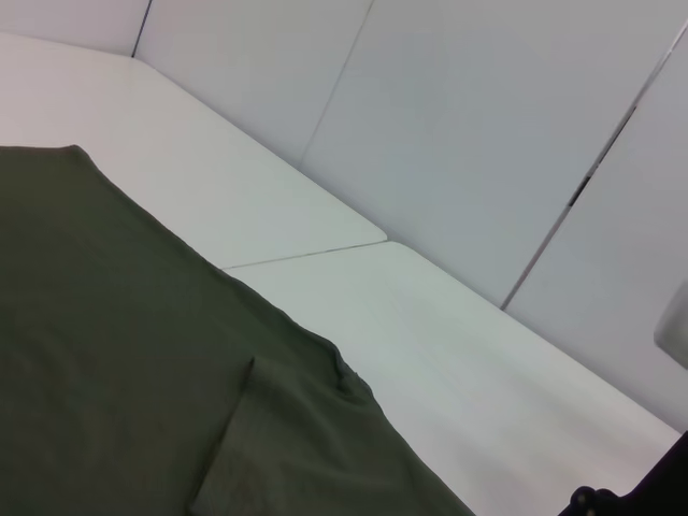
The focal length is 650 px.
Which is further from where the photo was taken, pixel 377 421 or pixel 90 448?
pixel 377 421

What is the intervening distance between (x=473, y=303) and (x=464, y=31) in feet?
1.176

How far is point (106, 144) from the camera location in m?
0.775

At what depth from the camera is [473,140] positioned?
88.3cm

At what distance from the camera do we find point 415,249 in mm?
947

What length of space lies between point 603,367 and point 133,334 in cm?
60.6

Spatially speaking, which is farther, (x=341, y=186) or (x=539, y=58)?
(x=341, y=186)

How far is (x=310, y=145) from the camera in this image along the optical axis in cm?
101.6

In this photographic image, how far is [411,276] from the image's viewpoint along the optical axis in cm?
84.6

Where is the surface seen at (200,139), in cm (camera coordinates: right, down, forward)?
(-19.7, -17.8, 94.8)

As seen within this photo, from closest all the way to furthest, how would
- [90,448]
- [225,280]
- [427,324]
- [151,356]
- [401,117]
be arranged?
[90,448] → [151,356] → [225,280] → [427,324] → [401,117]

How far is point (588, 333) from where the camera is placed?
840mm

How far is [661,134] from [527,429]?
390 mm

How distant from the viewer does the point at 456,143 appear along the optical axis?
0.896 meters

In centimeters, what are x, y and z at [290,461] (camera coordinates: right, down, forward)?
(-3.0, 13.1, 43.2)

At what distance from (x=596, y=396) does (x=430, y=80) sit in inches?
18.17

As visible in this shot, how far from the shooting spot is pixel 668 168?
769 millimetres

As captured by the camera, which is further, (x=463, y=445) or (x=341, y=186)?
(x=341, y=186)

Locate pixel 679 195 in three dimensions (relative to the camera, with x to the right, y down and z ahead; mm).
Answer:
(397, -78, 767)

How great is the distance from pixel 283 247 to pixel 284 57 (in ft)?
1.334

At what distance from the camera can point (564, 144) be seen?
824mm

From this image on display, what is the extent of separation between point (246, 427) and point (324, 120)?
0.645 meters

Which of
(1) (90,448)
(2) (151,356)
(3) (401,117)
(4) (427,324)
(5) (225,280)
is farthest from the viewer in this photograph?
(3) (401,117)
